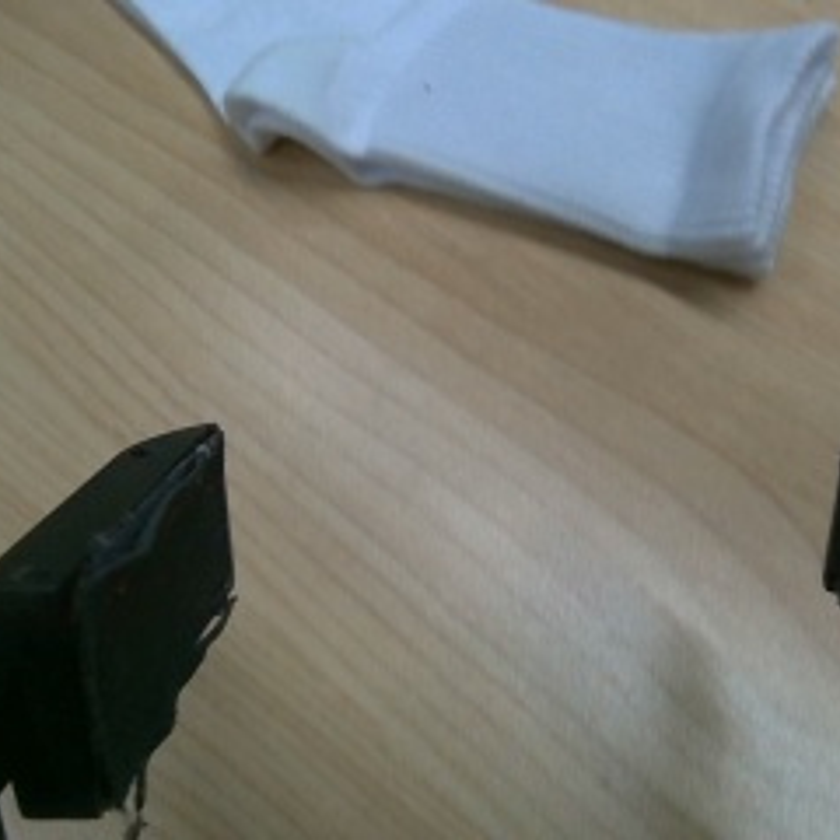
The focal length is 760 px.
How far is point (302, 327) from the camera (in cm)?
18.2
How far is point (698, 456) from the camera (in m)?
0.160
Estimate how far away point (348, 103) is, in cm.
19.5
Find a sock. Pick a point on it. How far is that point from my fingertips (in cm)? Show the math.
Where the fingertips would meet: pixel (524, 463), depth ≈ 11.2 cm
Sock: pixel (593, 120), depth ≈ 19.7 cm
Forward = object depth − fingertip depth = 19.7 − 11.2 = 8.5 cm
Right of the fingertips ≈ 2.5 cm
Down from the fingertips ≈ -8.4 cm
Distance = √(forward² + right² + down²) = √(8.5² + 2.5² + (-8.4)²) = 12.2 cm
